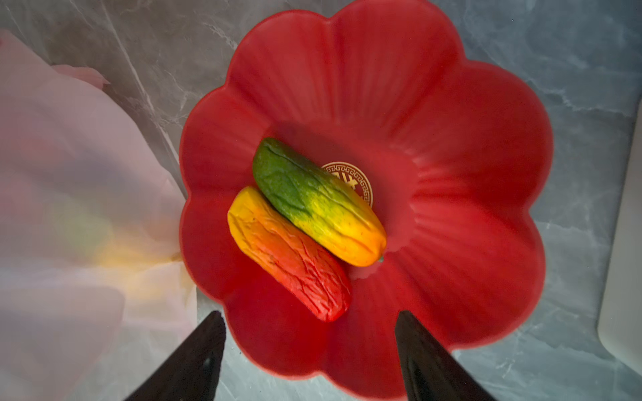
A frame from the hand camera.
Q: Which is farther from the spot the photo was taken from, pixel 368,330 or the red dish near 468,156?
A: pixel 368,330
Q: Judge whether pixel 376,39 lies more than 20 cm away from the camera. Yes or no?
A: no
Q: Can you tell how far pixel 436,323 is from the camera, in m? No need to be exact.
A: 0.15 m
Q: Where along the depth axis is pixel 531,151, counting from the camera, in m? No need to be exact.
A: 0.12 m
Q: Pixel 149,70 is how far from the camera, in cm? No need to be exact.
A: 26 cm
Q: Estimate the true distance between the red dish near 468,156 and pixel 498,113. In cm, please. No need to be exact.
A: 3 cm
